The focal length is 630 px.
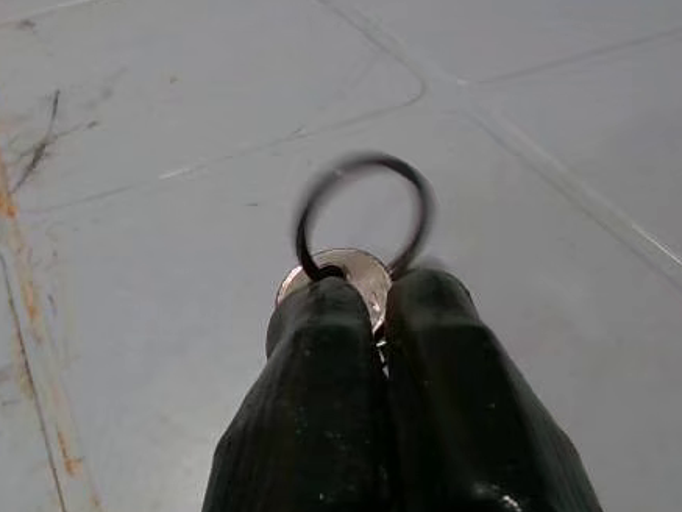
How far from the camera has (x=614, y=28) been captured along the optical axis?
0.577 ft

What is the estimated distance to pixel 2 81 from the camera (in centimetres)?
18.5

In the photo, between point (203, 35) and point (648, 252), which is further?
point (203, 35)

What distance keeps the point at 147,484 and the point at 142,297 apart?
0.039m

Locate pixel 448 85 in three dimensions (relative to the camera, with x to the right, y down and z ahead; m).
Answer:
(0.028, -0.044, 0.163)

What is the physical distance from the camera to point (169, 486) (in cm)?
9.4

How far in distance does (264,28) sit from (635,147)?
11.2 cm

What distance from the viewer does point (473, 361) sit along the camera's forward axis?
0.075m

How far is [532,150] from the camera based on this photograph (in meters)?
0.142

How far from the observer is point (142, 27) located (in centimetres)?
20.0

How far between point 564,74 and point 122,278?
0.389ft

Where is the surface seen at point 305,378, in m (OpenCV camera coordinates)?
(-0.004, 0.014, 0.072)

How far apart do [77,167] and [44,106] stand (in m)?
0.033

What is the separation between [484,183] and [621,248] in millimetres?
31

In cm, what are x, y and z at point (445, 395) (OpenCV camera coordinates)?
(1.2, 1.5, 6.9)

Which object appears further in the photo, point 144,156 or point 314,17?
point 314,17

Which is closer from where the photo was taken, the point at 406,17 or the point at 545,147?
the point at 545,147

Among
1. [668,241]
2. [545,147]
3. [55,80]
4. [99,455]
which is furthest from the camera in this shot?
[55,80]

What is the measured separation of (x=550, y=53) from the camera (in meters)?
0.169

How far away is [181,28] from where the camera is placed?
0.197 m

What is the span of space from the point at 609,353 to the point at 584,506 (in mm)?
40

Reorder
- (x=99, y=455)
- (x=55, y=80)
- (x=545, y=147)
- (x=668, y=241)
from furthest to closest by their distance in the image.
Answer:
(x=55, y=80)
(x=545, y=147)
(x=668, y=241)
(x=99, y=455)

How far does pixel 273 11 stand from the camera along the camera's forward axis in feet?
0.657
